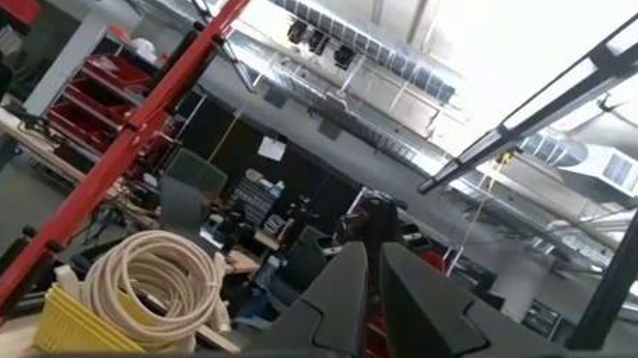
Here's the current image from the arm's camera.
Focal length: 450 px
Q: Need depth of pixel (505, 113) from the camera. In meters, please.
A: 3.452m
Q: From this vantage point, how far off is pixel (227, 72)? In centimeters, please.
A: 486.6cm
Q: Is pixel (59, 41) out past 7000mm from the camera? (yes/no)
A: no
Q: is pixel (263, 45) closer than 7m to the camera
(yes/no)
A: yes
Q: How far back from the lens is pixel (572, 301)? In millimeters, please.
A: 4304mm
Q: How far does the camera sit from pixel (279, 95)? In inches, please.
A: 189.5in
